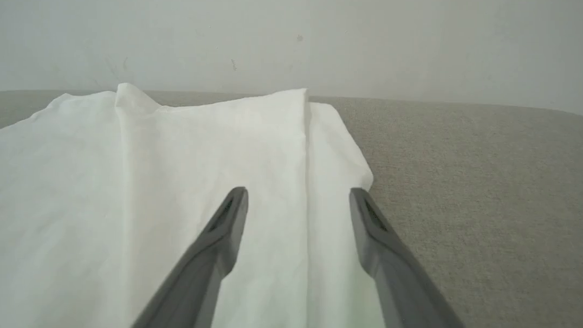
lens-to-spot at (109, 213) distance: 18.9 cm
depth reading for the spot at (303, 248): 15.9 cm
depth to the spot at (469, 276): 14.9 cm
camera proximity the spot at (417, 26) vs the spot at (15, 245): the spot at (15, 245)
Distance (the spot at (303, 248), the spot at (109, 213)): 13.9 cm
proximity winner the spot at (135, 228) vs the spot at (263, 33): the spot at (135, 228)
